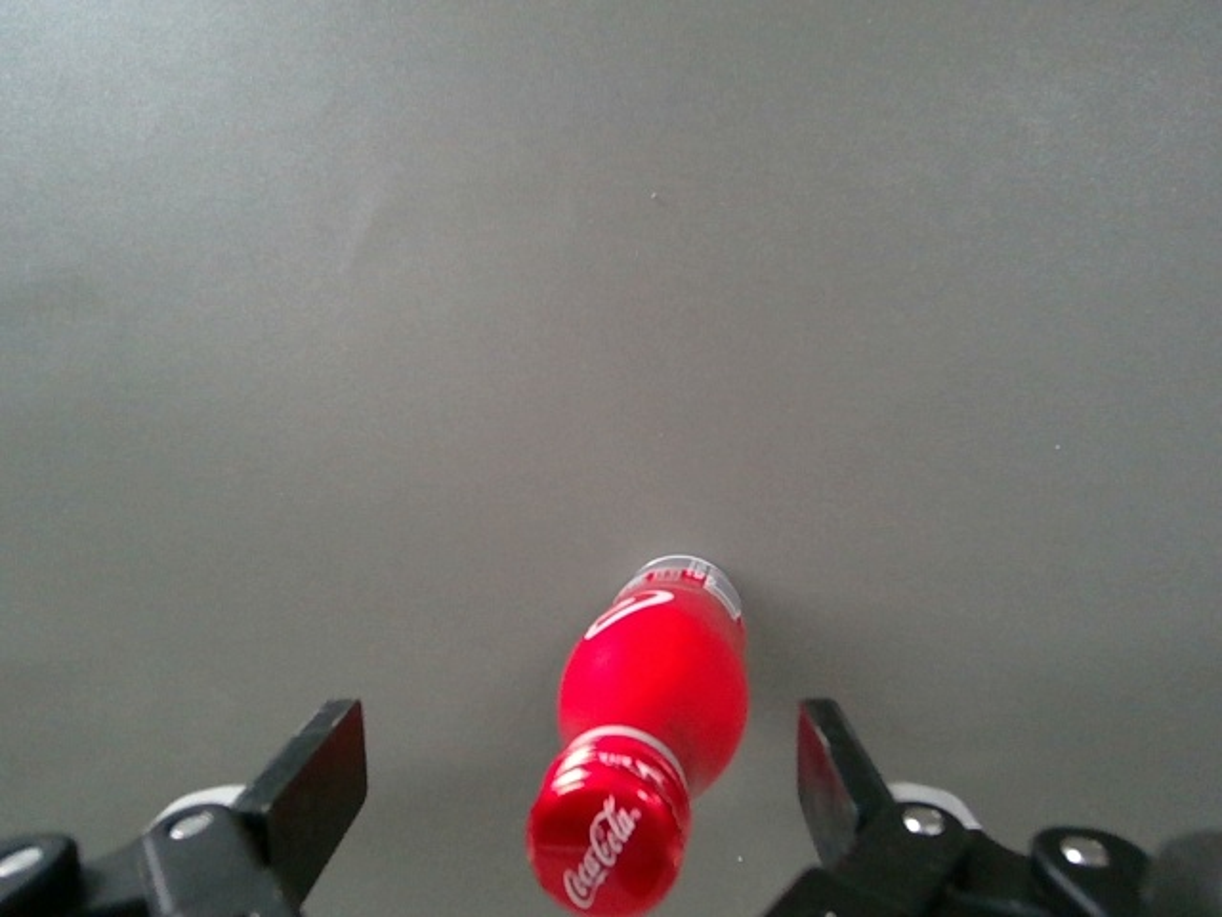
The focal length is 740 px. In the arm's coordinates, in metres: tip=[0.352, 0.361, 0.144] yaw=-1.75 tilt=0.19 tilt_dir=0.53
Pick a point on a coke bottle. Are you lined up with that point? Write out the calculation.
Coke bottle: pixel (640, 753)
Going straight down, the gripper lands at: (573, 712)
Offset right in the picture ≈ 0.017 m
Offset up in the picture ≈ 0.002 m
Picture right, in the arm's axes = (cos(yaw), sin(yaw)) = (cos(-1.75), sin(-1.75)) = (-0.178, -0.984)
Picture up, in the arm's axes = (-sin(yaw), cos(yaw)) = (0.984, -0.178)
Move = offset right · picture right + offset up · picture up = 0.017 · (-0.178, -0.984) + 0.002 · (0.984, -0.178) = (-0.001, -0.017) m
Target = tip + move = (0.352, 0.361) + (-0.001, -0.017) = (0.351, 0.344) m
Distance to move = √((-0.001)² + (-0.017)²) = 0.017 m
Lined up (within 0.02 m)? 0.017 < 0.02, so yes
